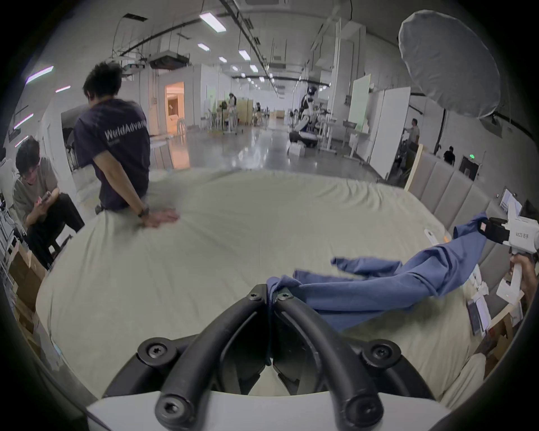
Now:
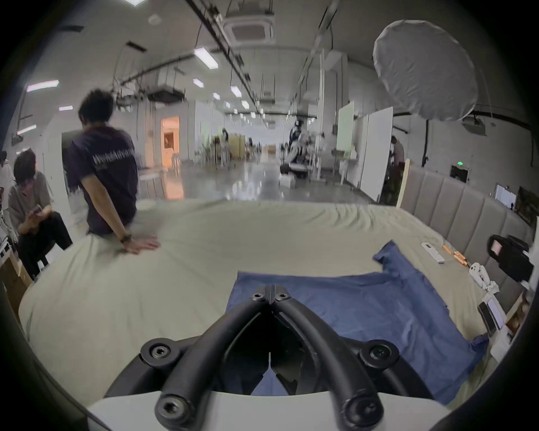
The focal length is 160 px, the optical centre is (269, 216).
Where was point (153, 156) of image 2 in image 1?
[158, 123]
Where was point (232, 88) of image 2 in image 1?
[241, 52]
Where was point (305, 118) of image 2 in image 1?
[317, 85]
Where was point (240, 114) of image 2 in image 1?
[248, 78]
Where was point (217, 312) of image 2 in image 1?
[243, 281]
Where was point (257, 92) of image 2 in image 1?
[266, 56]
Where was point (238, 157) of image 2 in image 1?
[246, 122]
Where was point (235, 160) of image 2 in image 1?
[242, 125]
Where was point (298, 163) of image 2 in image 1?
[308, 132]
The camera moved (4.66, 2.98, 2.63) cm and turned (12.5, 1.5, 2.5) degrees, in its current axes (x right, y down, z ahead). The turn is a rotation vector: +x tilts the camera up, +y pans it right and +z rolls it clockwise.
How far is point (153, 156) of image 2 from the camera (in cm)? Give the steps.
Match in image 1: (158, 123)
Lens distortion: too large to triangulate
Depth by eye ≈ 575.1 cm
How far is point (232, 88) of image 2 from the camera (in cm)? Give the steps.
Match in image 1: (241, 52)
Lens distortion: too large to triangulate
Depth by eye ≈ 544.8 cm
